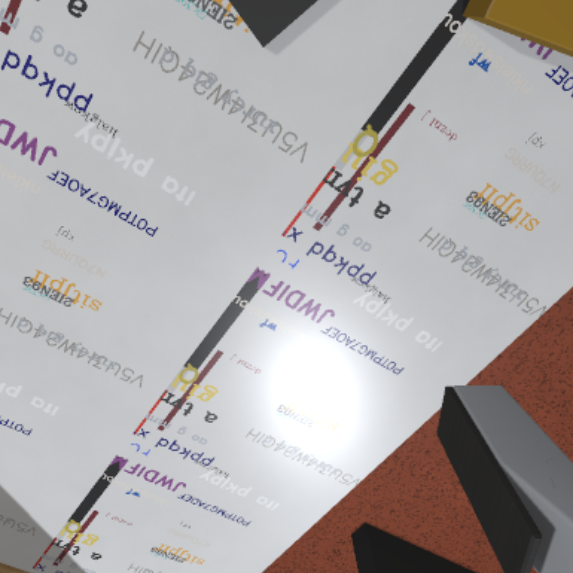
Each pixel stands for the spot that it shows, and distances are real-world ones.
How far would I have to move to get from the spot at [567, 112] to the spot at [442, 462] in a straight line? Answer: The distance of the spot at [567, 112] from the spot at [442, 462] is about 127.1 cm.
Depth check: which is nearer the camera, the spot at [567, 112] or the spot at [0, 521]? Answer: Checking the spot at [567, 112] against the spot at [0, 521], the one with less depth is the spot at [567, 112].
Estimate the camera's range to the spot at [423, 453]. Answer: Looking through the camera, the spot at [423, 453] is about 134.3 cm away.
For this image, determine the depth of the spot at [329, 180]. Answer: The spot at [329, 180] appears at a camera distance of 24.7 cm.
